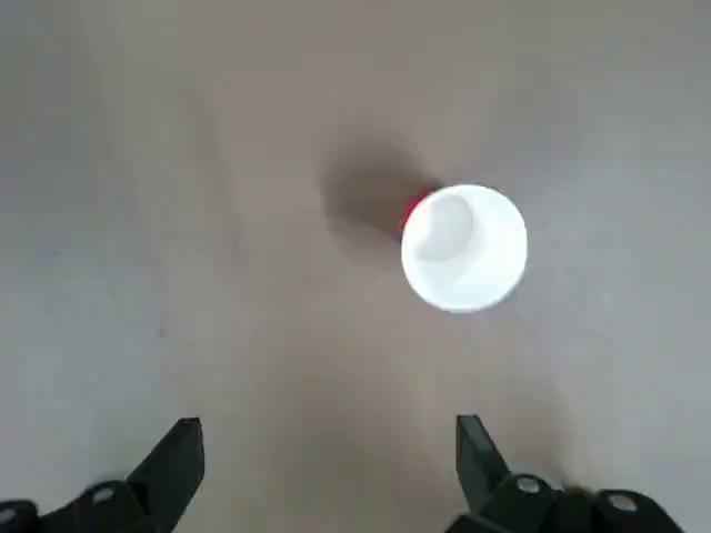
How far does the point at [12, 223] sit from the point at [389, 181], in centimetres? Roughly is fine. 28 cm.
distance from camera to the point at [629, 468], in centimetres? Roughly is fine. 39 cm.
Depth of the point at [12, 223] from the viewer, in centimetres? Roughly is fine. 32 cm.
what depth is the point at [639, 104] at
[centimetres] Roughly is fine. 31 cm.
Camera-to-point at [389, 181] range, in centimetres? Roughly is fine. 32 cm.
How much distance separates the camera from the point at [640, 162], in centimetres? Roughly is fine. 32 cm.
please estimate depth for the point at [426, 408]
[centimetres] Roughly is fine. 37 cm.
